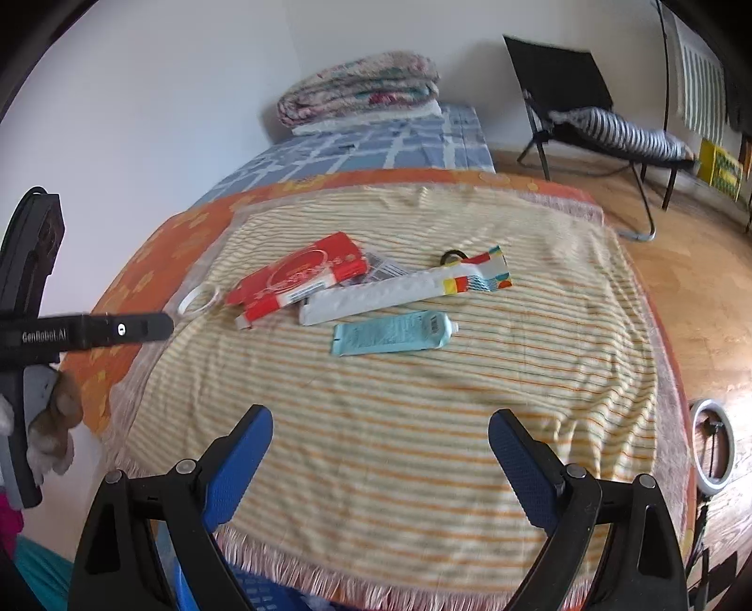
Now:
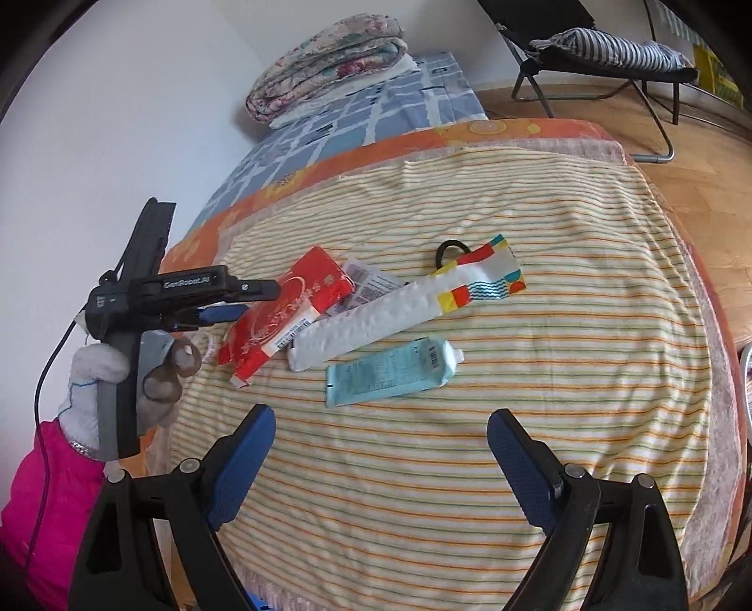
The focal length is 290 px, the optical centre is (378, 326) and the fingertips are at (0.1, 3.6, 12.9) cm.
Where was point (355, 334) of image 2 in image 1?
[369, 299]
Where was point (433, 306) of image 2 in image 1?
[438, 287]
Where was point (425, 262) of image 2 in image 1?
[431, 262]
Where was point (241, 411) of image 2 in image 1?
[240, 356]
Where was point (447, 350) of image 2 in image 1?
[446, 321]
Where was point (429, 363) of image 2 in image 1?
[429, 329]
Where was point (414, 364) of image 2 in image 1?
[417, 328]
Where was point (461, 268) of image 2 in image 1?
[464, 265]
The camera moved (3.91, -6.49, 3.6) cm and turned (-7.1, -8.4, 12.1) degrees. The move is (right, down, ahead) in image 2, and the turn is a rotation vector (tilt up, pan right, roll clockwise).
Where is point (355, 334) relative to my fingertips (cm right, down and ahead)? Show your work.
Same point in image 1: (369, 299)
Lens distortion: small
Corrected for the turn = (369, 299) rotated by (7.1, 8.4, -12.1) degrees = (402, 260)
Disparity in y = 260 - 334 = -74 px
Pixels from centre = 260 - 326 = -66 px
Depth = (focal length * move down - pixels from centre * move ahead) / disparity = (290 * (-6.49) - (-66) * 3.6) / (-74) = (-1882.1 - (-237.6)) / (-74) = -1644.5 / (-74) = 22.2 cm
Right of the camera = (x - centre x) * depth / focal length = (355 - 378) * 22.2 / 290 = -1.8 cm
Down from the camera = (y - centre y) * depth / focal length = (334 - 326) * 22.2 / 290 = 0.6 cm
From the fingertips = (right, down, depth) - fingertips = (-1.8, 0.6, 22.2) - (0.1, 3.6, 12.9) = (-1.9, -3.0, 9.3) cm
Is that point where the fingertips would close? no
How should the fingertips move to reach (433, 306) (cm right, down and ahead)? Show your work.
Same point in image 1: (438, 287)
Lens distortion: small
Corrected for the turn = (438, 287) rotated by (7.1, 8.4, -12.1) degrees = (472, 230)
Disparity in y = 230 - 306 = -76 px
Pixels from centre = 230 - 326 = -96 px
Depth = (focal length * move down - pixels from centre * move ahead) / disparity = (290 * (-6.49) - (-96) * 3.6) / (-76) = (-1882.1 - (-345.6)) / (-76) = -1536.5 / (-76) = 20.2 cm
Right of the camera = (x - centre x) * depth / focal length = (433 - 378) * 20.2 / 290 = 3.8 cm
Down from the camera = (y - centre y) * depth / focal length = (306 - 326) * 20.2 / 290 = -1.4 cm
From the fingertips = (right, down, depth) - fingertips = (3.8, -1.4, 20.2) - (0.1, 3.6, 12.9) = (3.7, -5.0, 7.3) cm
Is that point where the fingertips would close? no
